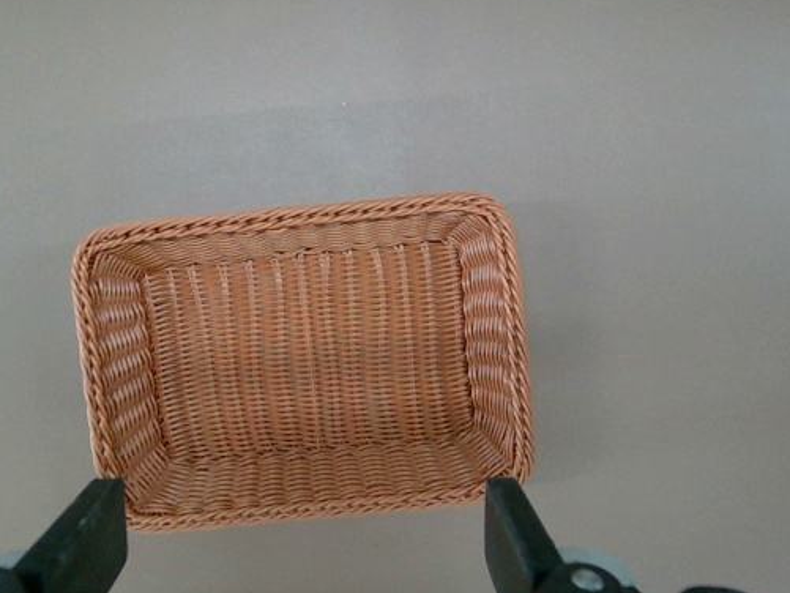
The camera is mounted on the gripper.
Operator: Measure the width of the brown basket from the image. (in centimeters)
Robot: 23.8 cm
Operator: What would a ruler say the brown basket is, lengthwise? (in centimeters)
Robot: 33.6 cm
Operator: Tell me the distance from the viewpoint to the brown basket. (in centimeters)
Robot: 52.6 cm
